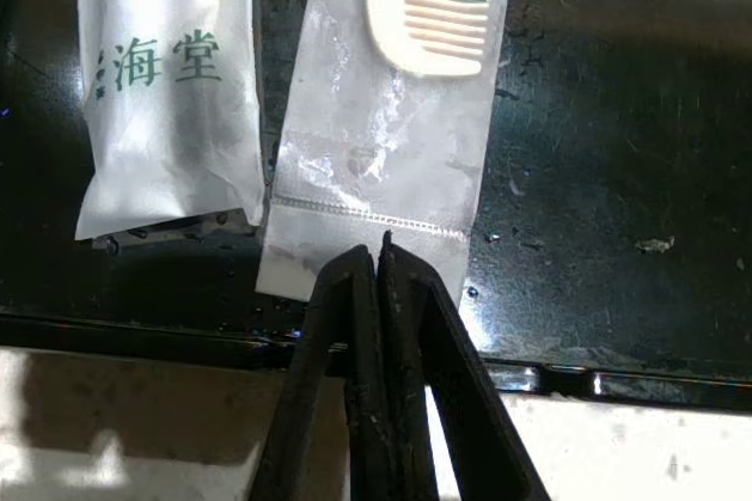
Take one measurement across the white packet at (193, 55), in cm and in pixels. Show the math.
True span ≈ 3.3 cm
Edges: (81, 56), (255, 55)
Span in pixels = sqrt((255 - 81)^2 + (56 - 55)^2) = 174 px
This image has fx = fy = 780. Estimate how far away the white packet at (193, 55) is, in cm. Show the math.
Distance from the camera = focal length * true span / span in pixels = 780 * 3.3 / 174 = 14.8 cm
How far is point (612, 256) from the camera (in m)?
0.161
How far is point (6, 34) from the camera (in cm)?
15.9
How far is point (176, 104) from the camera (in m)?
0.137
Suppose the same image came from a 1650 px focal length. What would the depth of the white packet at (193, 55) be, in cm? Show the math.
Distance from the camera = focal length * true span / span in pixels = 1650 * 3.3 / 174 = 31.3 cm
